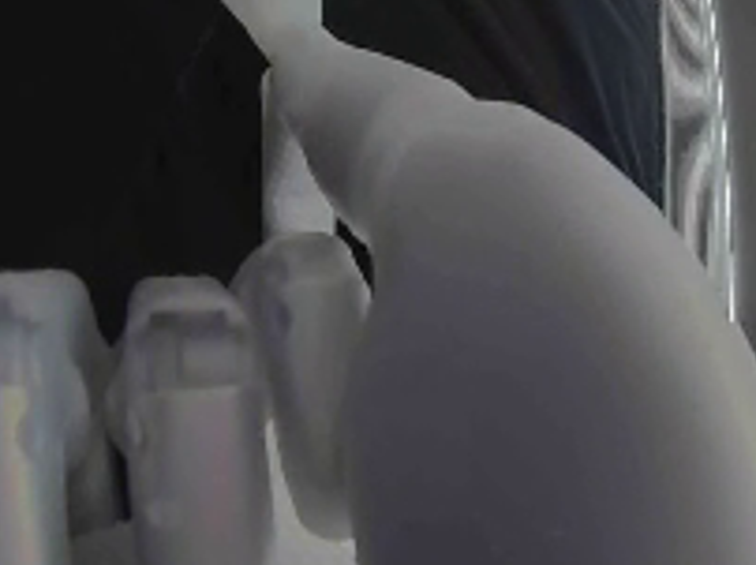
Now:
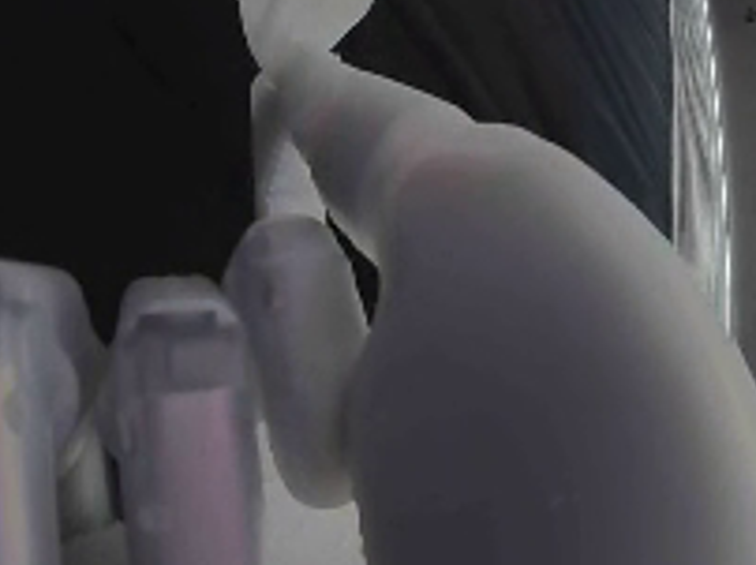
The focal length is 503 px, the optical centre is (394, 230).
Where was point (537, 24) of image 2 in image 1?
out of view
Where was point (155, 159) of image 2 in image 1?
[70, 82]
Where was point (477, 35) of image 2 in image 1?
out of view
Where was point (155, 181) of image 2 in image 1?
[72, 106]
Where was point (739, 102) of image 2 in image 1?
out of view
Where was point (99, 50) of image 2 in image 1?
out of view
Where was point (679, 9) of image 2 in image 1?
out of view
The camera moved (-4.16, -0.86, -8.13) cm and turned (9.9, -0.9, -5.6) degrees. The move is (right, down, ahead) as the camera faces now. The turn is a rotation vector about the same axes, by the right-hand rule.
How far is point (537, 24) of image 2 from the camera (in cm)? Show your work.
In image 1: out of view, so can't triangulate
Estimated depth ≈ 127.7 cm
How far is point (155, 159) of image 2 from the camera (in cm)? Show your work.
In image 1: (70, 82)
Lens distortion: too large to triangulate
Estimated depth ≈ 58.2 cm
